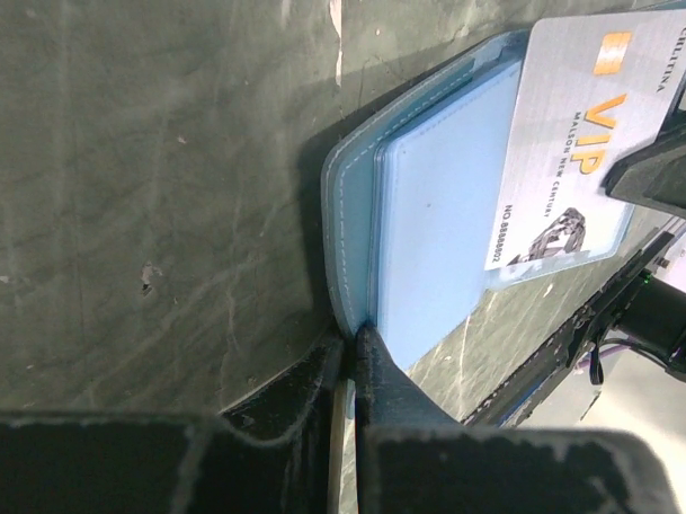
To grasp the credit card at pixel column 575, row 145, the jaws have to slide right.
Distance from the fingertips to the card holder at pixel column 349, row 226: two inches.
